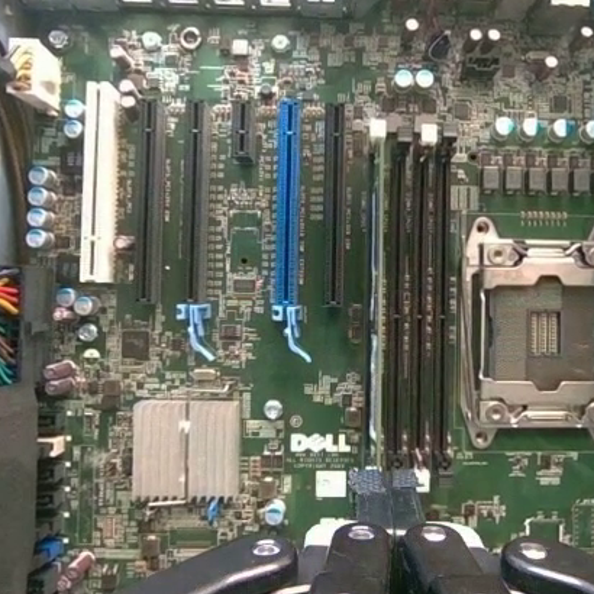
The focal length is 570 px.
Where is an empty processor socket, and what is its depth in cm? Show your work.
Pixel: (545, 336)
Edges: (543, 239), (543, 428)
Size in pixels = 428 - 239 = 189 px
True size ≈ 8.5 cm
Distance from the camera = focal length × true size / size in pixels = 570 × 8.5 / 189 = 25.6 cm
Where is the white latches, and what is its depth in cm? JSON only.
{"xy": [429, 132], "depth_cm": 24.3}
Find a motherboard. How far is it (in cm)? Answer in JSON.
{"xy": [257, 429], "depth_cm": 25.6}
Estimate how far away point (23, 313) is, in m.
0.232
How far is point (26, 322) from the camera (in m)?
0.233
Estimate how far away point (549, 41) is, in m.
0.267
